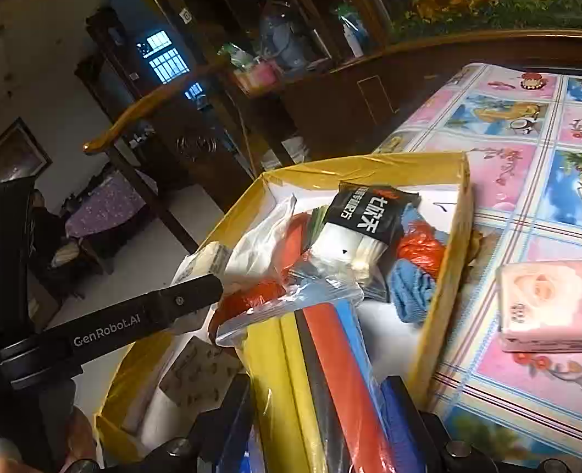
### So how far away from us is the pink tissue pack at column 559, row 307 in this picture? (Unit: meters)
Around 0.136 meters.

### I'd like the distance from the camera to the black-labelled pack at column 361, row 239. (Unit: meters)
Around 0.236 meters.

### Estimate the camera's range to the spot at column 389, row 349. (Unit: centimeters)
Around 19.7 centimeters.

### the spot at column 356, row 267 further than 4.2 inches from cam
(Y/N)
Y.

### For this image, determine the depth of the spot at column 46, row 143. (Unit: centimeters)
Around 367.5 centimeters.

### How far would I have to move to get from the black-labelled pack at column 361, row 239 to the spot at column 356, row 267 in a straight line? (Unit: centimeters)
Around 2.2 centimeters.

